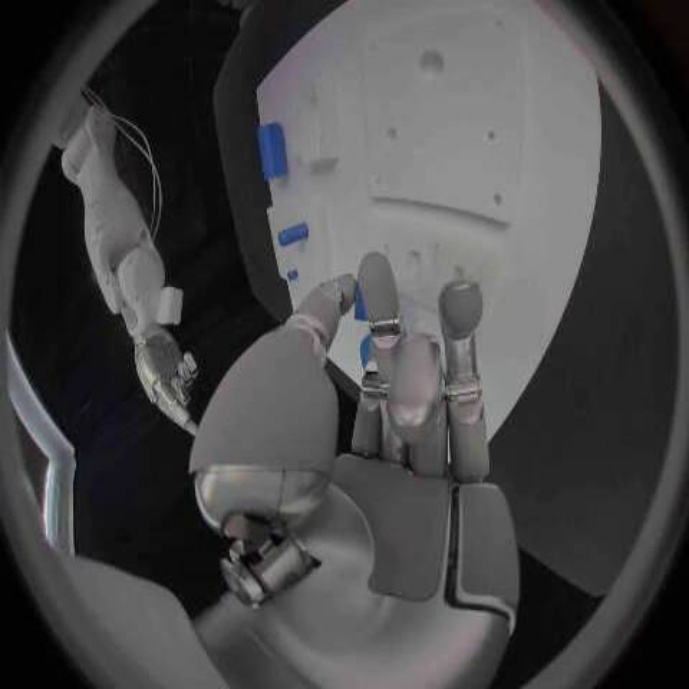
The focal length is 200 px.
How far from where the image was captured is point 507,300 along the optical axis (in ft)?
0.38

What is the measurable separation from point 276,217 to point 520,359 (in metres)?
0.34

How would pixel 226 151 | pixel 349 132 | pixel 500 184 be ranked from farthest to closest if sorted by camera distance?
pixel 226 151 > pixel 349 132 > pixel 500 184

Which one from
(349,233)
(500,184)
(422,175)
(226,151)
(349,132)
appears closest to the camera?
(500,184)

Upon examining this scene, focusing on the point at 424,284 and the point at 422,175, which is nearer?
the point at 422,175

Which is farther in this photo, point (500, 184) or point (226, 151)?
point (226, 151)

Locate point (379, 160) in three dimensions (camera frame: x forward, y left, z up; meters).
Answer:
(0.134, -0.024, 0.121)

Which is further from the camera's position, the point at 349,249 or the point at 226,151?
the point at 226,151

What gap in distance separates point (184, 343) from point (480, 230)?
4.705 feet

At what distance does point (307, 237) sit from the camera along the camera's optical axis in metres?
0.24

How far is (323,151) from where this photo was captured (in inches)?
6.08

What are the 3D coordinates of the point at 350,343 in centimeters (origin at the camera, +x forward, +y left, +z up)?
(29.5, -0.1, 0.3)

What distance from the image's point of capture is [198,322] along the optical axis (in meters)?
0.92

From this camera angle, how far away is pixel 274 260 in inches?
15.79

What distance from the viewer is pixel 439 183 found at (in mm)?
111

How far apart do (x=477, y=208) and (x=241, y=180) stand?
495mm

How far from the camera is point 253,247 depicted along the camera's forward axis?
0.47 m

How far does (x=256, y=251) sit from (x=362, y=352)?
402mm

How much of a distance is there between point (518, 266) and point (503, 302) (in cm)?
2.5

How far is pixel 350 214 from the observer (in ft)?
0.62

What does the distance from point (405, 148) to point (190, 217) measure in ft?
3.57

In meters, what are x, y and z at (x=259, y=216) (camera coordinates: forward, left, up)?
(0.372, 0.199, 0.227)

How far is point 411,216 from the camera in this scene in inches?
5.73
